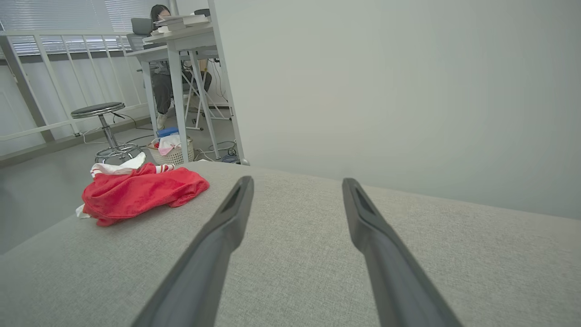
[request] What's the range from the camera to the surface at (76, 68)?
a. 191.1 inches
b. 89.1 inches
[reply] b. 89.1 inches
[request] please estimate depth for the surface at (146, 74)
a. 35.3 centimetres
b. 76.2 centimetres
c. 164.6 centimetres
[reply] c. 164.6 centimetres
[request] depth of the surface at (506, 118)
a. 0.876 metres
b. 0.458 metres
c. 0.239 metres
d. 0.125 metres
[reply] b. 0.458 metres
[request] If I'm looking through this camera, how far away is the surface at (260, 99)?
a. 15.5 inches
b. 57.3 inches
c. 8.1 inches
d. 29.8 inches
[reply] d. 29.8 inches
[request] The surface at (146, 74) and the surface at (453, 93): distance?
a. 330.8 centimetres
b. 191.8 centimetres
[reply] b. 191.8 centimetres
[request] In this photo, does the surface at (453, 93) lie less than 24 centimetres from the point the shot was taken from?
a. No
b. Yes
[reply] a. No
